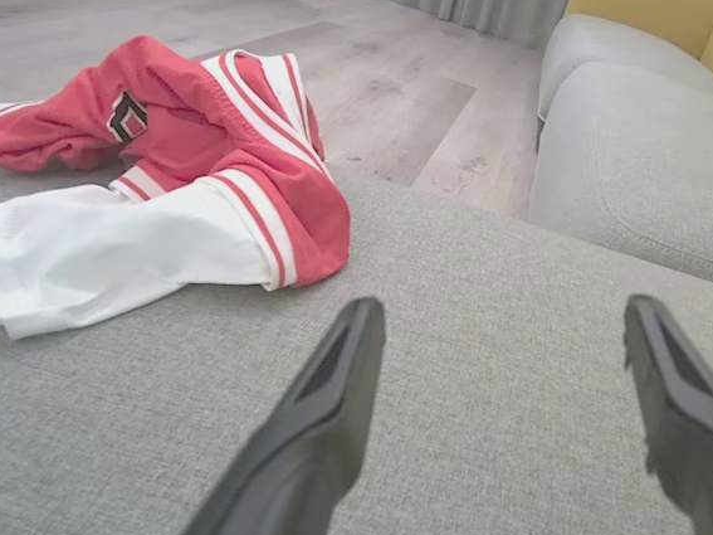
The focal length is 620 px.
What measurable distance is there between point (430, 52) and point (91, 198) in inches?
100.05

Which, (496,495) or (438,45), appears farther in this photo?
(438,45)

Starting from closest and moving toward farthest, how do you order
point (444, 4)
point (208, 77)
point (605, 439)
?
point (605, 439), point (208, 77), point (444, 4)

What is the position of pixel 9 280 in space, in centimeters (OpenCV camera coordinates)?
(-13.1, 0.5, 27.1)

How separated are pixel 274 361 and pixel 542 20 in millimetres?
3617

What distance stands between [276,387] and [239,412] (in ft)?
0.059

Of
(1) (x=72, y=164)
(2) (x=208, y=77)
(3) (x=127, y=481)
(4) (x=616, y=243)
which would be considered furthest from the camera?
(4) (x=616, y=243)

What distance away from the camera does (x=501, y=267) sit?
0.361m

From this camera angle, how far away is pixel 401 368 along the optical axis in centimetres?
26.9

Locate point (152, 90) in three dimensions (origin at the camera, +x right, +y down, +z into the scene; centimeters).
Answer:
(-10.2, -9.2, 34.7)

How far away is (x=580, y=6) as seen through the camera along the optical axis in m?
2.591

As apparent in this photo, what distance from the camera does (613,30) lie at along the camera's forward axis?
2.060 metres

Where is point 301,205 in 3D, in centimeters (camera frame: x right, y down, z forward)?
(-2.5, -3.0, 31.2)

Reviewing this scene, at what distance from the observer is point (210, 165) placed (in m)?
0.352

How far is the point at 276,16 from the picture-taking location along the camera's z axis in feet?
8.242

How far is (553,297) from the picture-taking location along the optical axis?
341 millimetres

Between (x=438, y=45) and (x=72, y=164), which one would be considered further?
(x=438, y=45)

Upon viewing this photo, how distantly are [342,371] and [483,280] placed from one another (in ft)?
0.881

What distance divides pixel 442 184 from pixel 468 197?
2.97 inches

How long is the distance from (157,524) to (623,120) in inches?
36.02

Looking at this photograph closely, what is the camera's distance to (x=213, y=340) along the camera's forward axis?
0.269 metres

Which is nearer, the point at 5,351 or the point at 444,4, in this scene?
the point at 5,351

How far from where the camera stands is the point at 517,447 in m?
0.238
